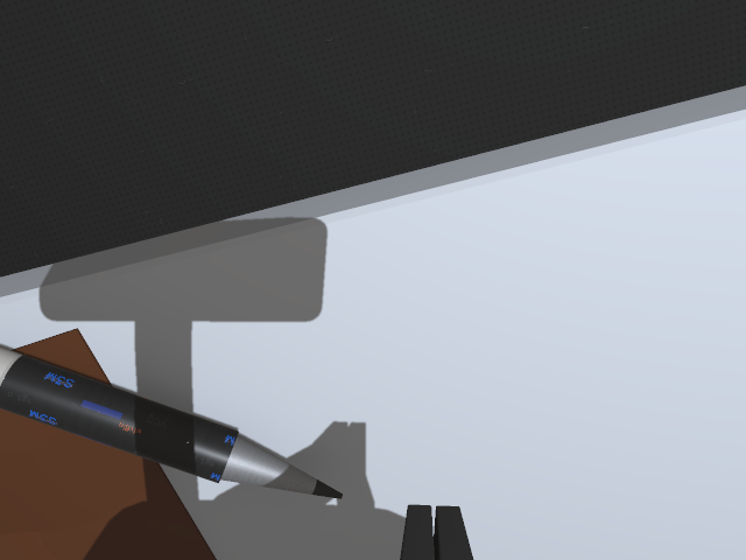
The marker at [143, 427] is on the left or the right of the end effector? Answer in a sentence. To center on the marker at [143, 427], the arm must translate left.
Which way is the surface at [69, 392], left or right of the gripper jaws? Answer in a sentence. For alignment with the surface at [69, 392], the direction of travel is left.
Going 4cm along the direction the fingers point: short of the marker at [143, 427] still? yes
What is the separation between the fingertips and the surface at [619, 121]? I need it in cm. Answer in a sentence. The gap from the gripper tips to the surface at [619, 121] is around 13.7cm.
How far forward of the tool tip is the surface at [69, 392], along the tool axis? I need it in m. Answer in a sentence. The approach-axis offset between the TCP and the surface at [69, 392] is 0.065m.
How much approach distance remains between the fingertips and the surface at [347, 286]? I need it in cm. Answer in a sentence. The gripper's remaining advance to be level with the surface at [347, 286] is 8.1cm.
